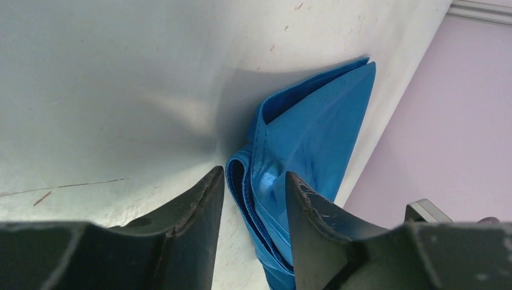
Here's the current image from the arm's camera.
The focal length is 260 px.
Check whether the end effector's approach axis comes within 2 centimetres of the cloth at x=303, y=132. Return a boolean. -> false
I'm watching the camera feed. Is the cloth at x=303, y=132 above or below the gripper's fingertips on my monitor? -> above
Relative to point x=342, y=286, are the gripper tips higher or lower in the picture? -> higher
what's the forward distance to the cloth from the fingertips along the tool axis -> roughly 4.4 centimetres
